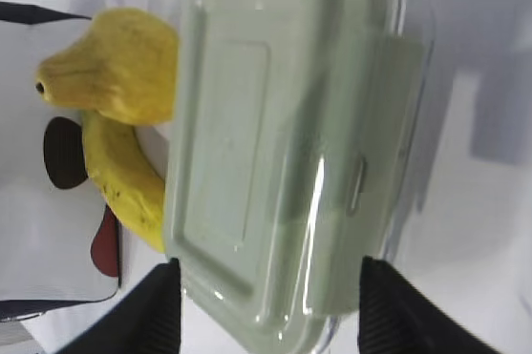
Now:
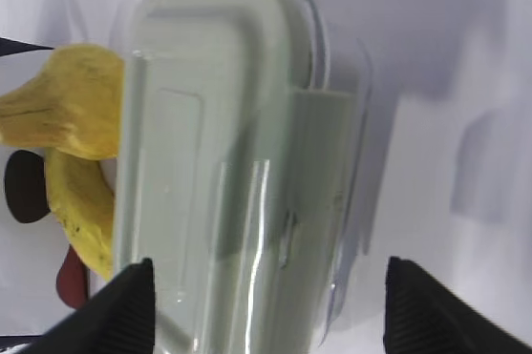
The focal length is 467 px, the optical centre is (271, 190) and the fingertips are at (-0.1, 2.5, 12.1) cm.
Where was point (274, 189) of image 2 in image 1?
[346, 138]
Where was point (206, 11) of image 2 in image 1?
out of view
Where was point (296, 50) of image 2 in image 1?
out of view
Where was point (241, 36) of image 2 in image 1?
out of view
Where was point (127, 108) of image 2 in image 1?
[188, 64]
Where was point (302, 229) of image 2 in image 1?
[370, 180]
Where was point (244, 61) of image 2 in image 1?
[319, 6]
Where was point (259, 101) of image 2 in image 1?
[333, 45]
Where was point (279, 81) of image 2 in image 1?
[357, 24]
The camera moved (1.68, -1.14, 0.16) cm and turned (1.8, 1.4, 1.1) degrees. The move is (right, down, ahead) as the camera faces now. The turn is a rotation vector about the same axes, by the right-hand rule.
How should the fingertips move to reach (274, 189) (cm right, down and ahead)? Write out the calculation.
Match in image 1: (346, 138)
Lens distortion: small
With the camera's turn undone = (346, 138) rotated by (-1.8, -1.4, -1.1) degrees = (333, 152)
Shift in x = 333 - 274 = 59 px
Pixels from centre = 333 - 271 = 62 px
Depth = (focal length · move right - pixels from centre · move ahead) / shift = (467 · 1.68 - 62 · 0.16) / 59 = (784.56 - 9.92) / 59 = 774.64 / 59 = 13.1 cm
Right of the camera = (x - centre x) · depth / focal length = (274 - 271) · 13.1 / 467 = 0.1 cm
Down from the camera = (y - centre y) · depth / focal length = (189 - 190) · 13.1 / 467 = 0.0 cm
From the fingertips = (right, down, depth) - fingertips = (0.1, 0.0, 13.1) - (-0.1, 2.5, 12.1) = (0.2, -2.5, 1.0) cm
If I closed now, would that point be between the fingertips? no
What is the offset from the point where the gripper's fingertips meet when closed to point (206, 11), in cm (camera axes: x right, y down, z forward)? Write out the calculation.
Match in image 1: out of view, so can't triangulate
Estimated depth ≈ 14.2 cm
Right of the camera = (x - centre x) · depth / focal length = (206 - 271) · 14.2 / 467 = -2.0 cm
Down from the camera = (y - centre y) · depth / focal length = (11 - 190) · 14.2 / 467 = -5.4 cm
From the fingertips = (right, down, depth) - fingertips = (-2.0, -5.4, 14.2) - (-0.1, 2.5, 12.1) = (-1.9, -7.9, 2.1) cm
If I closed now, would that point be between the fingertips? no
